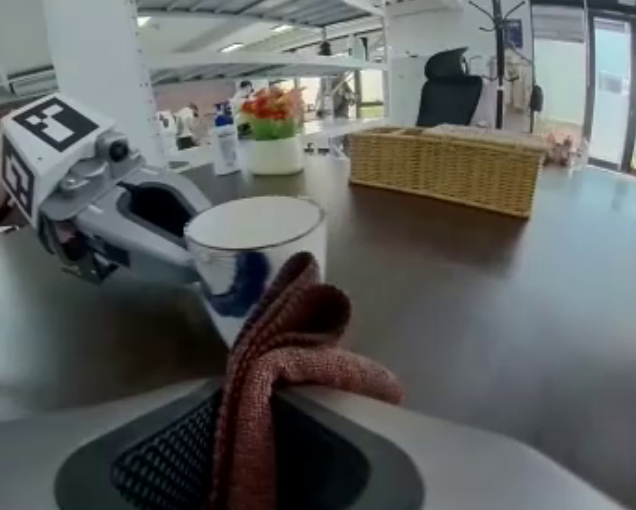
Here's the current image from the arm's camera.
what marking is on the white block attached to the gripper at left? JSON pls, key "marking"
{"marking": "black and white square fiducial markers"}
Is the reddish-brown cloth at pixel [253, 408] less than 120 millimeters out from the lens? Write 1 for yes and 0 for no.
1
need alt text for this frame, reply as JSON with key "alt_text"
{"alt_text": "Wrist camera view of a gripper holding a reddish-brown cloth by a white cup on a dark table, with a second gripper at the cup and a basket and potted flowers behind"}
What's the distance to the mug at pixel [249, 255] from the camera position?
126 millimeters
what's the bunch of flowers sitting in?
a white pot
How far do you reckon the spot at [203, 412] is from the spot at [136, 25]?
1065 millimeters
